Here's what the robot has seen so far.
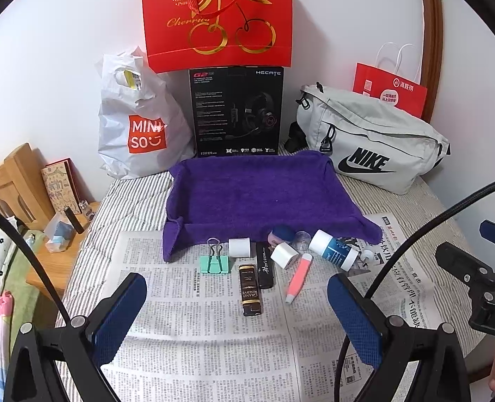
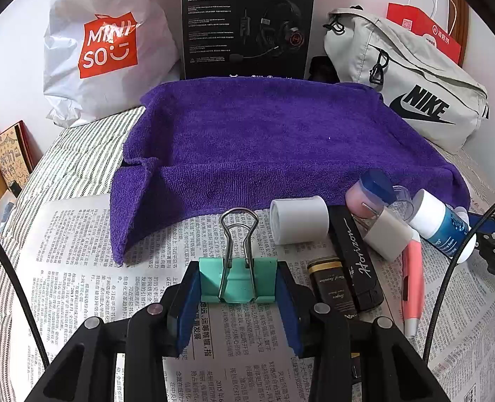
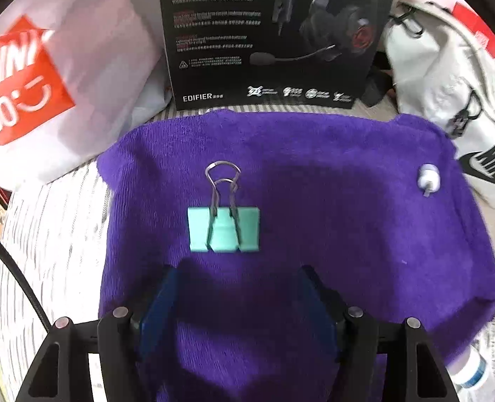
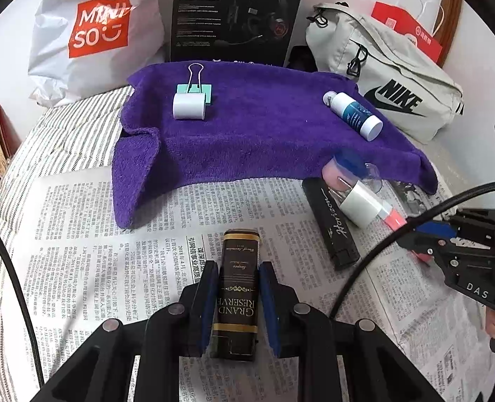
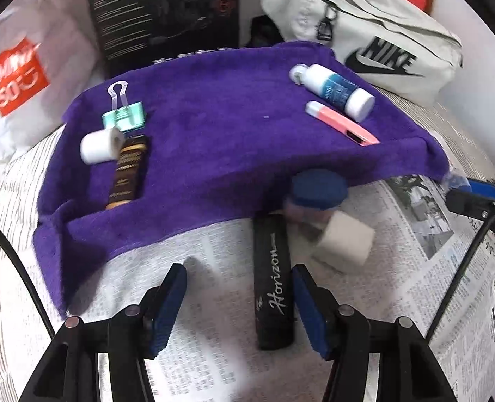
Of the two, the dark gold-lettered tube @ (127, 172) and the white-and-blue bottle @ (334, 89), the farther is the white-and-blue bottle.
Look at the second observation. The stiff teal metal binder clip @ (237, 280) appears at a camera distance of 10.6 cm.
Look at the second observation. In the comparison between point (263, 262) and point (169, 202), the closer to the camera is point (263, 262).
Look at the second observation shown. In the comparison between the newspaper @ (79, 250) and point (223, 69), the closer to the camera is the newspaper @ (79, 250).
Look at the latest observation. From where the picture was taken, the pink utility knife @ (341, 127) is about 18.1 cm away.
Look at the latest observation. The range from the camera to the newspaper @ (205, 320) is 10.5 cm.
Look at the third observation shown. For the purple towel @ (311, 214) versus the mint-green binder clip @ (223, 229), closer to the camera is the mint-green binder clip.
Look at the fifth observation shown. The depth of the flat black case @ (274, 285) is 10.6 cm.
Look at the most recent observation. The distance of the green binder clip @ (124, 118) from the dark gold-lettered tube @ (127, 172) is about 7.5 cm.
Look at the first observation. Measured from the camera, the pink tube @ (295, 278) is 28.3 cm away.
